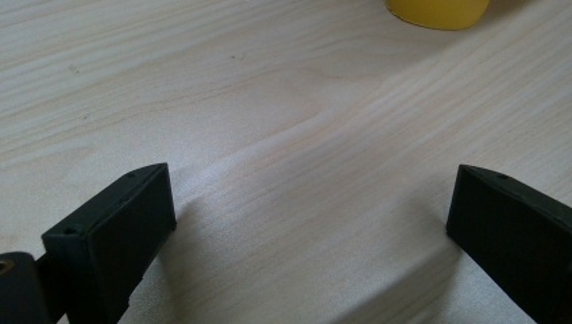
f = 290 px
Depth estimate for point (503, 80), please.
Roughly 127 mm from the viewpoint.
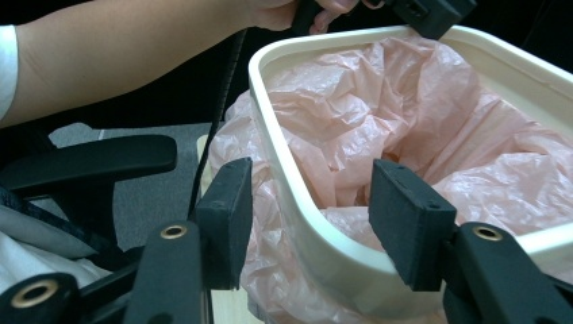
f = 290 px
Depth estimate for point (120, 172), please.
Roughly 456 mm from the viewpoint.
